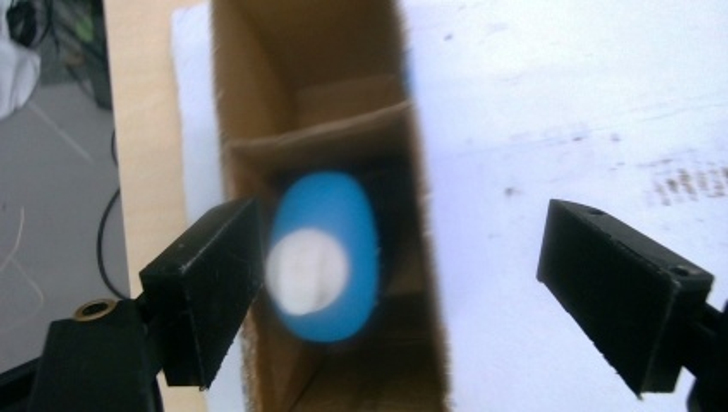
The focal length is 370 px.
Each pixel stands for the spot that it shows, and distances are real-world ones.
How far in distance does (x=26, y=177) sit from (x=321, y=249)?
150.3 centimetres

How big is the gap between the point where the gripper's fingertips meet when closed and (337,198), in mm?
68

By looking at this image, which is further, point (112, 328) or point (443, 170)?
point (443, 170)

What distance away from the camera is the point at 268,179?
23.2 centimetres

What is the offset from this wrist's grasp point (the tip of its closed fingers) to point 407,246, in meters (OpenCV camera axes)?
(0.029, 0.028, 0.219)

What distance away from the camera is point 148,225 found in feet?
1.273

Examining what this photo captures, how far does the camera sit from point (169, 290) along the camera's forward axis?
0.222 feet

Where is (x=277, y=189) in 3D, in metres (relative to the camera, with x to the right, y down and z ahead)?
(-0.057, -0.011, 0.244)

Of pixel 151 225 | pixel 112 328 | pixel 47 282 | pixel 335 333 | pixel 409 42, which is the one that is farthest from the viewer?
pixel 47 282

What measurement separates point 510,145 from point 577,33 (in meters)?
0.120

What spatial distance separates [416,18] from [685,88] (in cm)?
24.5

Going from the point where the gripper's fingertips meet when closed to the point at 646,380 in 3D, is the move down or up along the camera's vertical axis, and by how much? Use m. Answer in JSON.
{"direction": "down", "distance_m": 0.026}

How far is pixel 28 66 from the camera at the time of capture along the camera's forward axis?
121.6cm

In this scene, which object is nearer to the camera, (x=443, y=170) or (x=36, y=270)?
(x=443, y=170)

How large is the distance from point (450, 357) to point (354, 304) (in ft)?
0.659

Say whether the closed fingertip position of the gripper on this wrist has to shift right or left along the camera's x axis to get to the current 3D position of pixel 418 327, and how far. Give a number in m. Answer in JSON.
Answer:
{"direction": "right", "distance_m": 0.037}

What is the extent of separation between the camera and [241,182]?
0.639 feet

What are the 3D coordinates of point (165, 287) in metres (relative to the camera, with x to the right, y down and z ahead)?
(-0.036, 0.015, 0.067)

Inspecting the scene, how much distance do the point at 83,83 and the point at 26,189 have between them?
1.275 ft

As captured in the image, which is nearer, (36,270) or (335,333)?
(335,333)

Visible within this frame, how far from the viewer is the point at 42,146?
1194 mm

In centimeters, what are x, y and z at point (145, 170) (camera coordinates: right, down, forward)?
(-23.2, -3.8, 39.2)

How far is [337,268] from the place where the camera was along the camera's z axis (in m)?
0.149

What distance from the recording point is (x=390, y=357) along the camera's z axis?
29.7 centimetres

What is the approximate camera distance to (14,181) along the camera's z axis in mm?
1200

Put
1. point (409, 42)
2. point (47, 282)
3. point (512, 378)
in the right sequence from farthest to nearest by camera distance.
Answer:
point (47, 282)
point (409, 42)
point (512, 378)

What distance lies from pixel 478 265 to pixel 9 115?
158.5 cm
